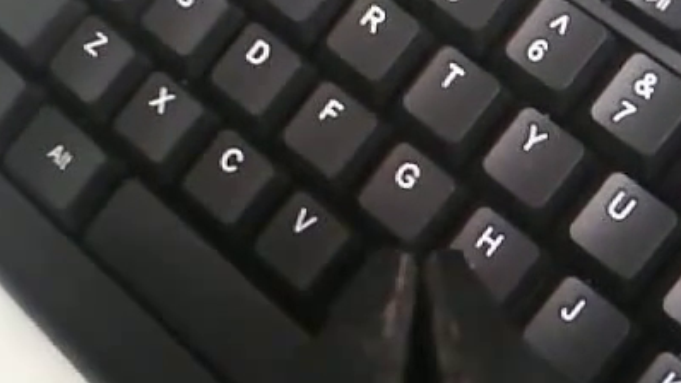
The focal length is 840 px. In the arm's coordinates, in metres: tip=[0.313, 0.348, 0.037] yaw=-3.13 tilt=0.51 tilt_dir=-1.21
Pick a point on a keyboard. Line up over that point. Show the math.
Keyboard: pixel (377, 17)
Spot straight below the gripper: (444, 331)
Offset right in the image ≈ -0.014 m
Offset up in the image ≈ 0.058 m
Image right, in the arm's axes = (cos(yaw), sin(yaw)) = (cos(-3.13), sin(-3.13)) = (-1.000, -0.012)
Image up, in the arm's axes = (-sin(yaw), cos(yaw)) = (0.012, -1.000)
Move = offset right × image right + offset up × image up = -0.014 × (-1.000, -0.012) + 0.058 × (0.012, -1.000) = (0.015, -0.058) m
New position = tip + move = (0.313, 0.348) + (0.015, -0.058) = (0.328, 0.290) m
Distance to move = √(0.015² + (-0.058)²) = 0.060 m
Lined up before the move (within 0.02 m)? 0.060 ≥ 0.02, so no
